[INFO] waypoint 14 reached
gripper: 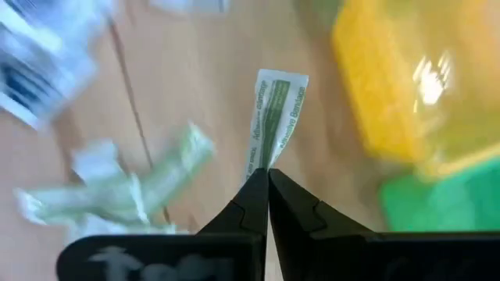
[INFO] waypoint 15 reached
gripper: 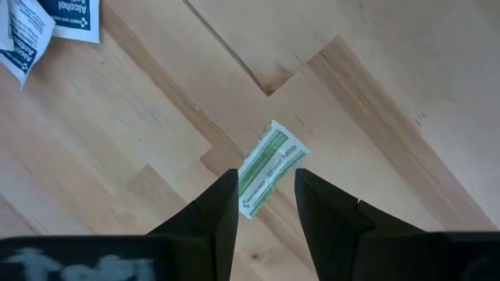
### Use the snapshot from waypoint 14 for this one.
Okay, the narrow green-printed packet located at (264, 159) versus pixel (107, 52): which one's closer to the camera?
the narrow green-printed packet located at (264, 159)

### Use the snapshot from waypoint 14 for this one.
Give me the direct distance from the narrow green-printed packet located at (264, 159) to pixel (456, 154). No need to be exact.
4 inches

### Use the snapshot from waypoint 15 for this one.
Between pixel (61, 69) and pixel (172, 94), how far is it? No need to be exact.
3 inches

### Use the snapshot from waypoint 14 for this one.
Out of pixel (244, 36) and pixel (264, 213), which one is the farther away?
pixel (244, 36)

